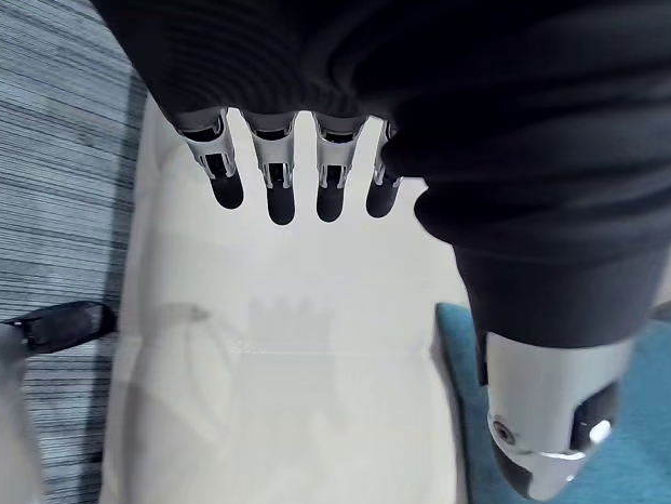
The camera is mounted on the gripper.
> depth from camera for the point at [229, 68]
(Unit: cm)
~7.4 cm
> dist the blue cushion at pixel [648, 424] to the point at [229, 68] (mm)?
~521 mm
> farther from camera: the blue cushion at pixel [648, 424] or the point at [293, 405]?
the blue cushion at pixel [648, 424]
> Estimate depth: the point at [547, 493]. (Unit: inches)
~2.9 in
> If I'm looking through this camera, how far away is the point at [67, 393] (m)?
~0.542 m
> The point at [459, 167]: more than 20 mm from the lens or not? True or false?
true
